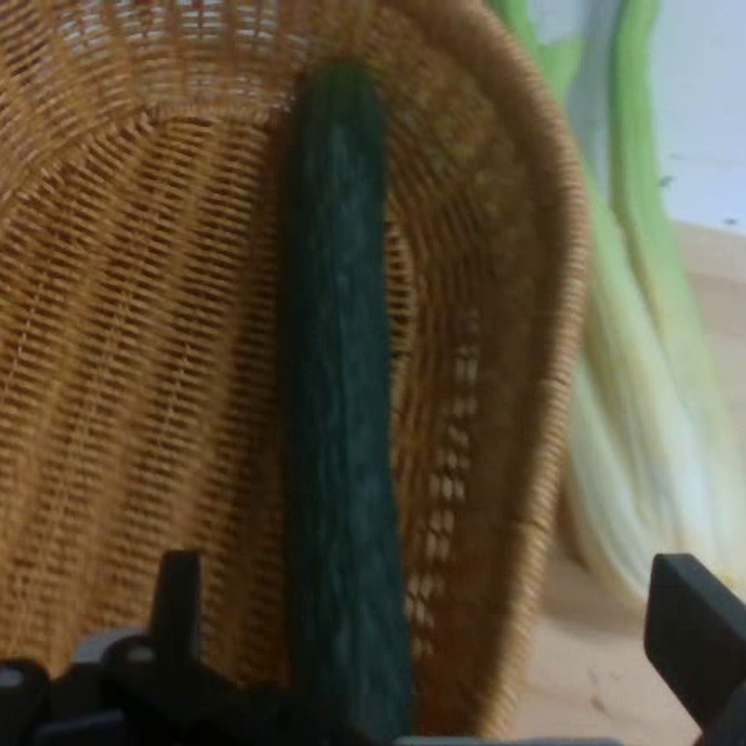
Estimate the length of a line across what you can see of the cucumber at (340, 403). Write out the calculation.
Physical size ≈ 3.7 cm
Edges: (284, 407), (391, 401)
Apparent size = √((391 − 284)² + (407 − 401)²) = 107 px
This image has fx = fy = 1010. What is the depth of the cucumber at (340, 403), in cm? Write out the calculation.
Distance from the camera = focal length × physical size ÷ apparent size = 1010 × 3.7 ÷ 107 = 34.9 cm
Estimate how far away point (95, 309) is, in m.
0.394
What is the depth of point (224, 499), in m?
0.369
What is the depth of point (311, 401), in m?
0.341
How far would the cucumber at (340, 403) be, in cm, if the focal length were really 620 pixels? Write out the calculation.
Distance from the camera = focal length × physical size ÷ apparent size = 620 × 3.7 ÷ 107 = 21.4 cm
